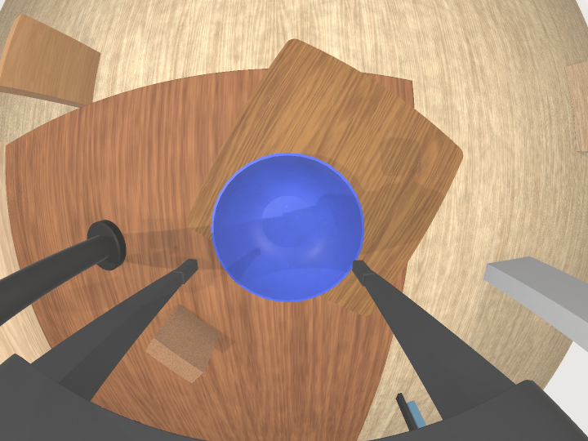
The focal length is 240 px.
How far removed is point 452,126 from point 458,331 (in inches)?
48.66

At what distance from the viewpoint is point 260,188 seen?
1.006 ft

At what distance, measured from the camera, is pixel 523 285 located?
75.5 centimetres

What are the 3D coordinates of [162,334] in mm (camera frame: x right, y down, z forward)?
(-190, 165, 280)

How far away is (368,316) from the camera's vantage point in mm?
368

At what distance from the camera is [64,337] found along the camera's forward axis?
39.1cm

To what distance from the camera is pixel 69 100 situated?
2.239 feet

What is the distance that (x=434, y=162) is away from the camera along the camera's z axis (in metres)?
0.318

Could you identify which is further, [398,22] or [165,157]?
[398,22]

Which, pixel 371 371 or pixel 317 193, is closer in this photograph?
pixel 317 193

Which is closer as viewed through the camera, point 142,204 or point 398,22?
point 142,204

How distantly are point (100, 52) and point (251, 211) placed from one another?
149.2 centimetres

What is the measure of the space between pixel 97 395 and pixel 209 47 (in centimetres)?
146.0

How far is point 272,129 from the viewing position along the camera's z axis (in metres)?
0.307

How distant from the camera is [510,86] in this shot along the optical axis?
85.3cm

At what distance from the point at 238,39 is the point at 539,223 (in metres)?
2.160

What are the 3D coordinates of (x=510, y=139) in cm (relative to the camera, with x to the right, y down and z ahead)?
(126.7, -47.6, 92.2)
